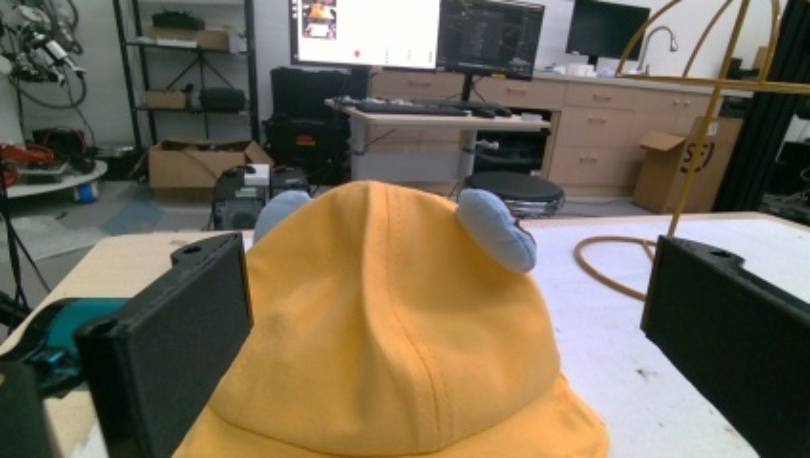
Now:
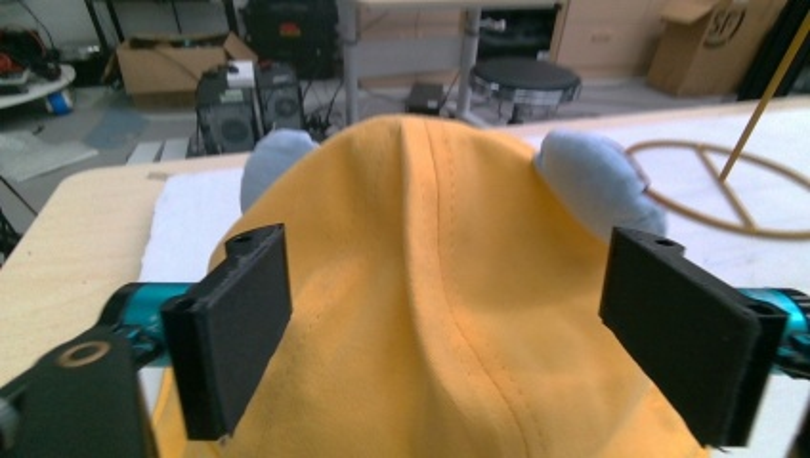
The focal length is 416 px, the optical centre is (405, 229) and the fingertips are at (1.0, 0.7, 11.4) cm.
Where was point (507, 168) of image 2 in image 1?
[438, 216]
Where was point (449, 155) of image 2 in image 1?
[398, 204]
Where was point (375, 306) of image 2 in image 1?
[340, 303]
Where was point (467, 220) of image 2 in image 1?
[409, 248]
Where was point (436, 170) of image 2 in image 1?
[388, 212]
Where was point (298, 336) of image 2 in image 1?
[284, 321]
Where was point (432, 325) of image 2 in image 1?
[375, 310]
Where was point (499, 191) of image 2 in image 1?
[432, 231]
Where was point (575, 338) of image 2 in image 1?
[483, 335]
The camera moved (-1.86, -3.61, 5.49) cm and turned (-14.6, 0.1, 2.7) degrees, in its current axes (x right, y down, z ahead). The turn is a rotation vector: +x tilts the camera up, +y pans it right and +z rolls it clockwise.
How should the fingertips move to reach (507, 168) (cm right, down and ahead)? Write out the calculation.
In image 1: (438, 216)
Lens distortion: small
Corrected for the turn = (438, 216) rotated by (14.6, -0.1, -2.7) degrees = (435, 105)
Shift in x = 435 - 507 = -72 px
Pixels from centre = 435 - 405 = 30 px
Depth = (focal length × move right - pixels from centre × move ahead) / shift = (416 × (-1.86) - 30 × 5.49) / (-72) = (-773.76 - 164.7) / (-72) = -938.46 / (-72) = 13.0 cm
Right of the camera = (x - centre x) × depth / focal length = (507 - 405) × 13.0 / 416 = 3.2 cm
Down from the camera = (y - centre y) × depth / focal length = (168 - 229) × 13.0 / 416 = -1.9 cm
Offset = (right, down, depth) - fingertips = (3.2, -1.9, 13.0) - (1.0, 0.7, 11.4) = (2.2, -2.6, 1.6) cm
If I closed now, would that point be between the fingertips? no
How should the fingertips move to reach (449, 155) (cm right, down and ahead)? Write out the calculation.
In image 1: (398, 204)
Lens distortion: small
Corrected for the turn = (398, 204) rotated by (14.6, -0.1, -2.7) degrees = (393, 94)
Shift in y = 94 - 155 = -61 px
Pixels from centre = 94 - 229 = -135 px
Depth = (focal length × move down - pixels from centre × move ahead) / shift = (416 × (-3.61) - (-135) × 5.49) / (-61) = (-1501.76 - (-741.15)) / (-61) = -760.61 / (-61) = 12.5 cm
Right of the camera = (x - centre x) × depth / focal length = (449 - 405) × 12.5 / 416 = 1.3 cm
Down from the camera = (y - centre y) × depth / focal length = (155 - 229) × 12.5 / 416 = -2.2 cm
Offset = (right, down, depth) - fingertips = (1.3, -2.2, 12.5) - (1.0, 0.7, 11.4) = (0.3, -2.9, 1.1) cm
If I closed now, would that point be between the fingertips? no
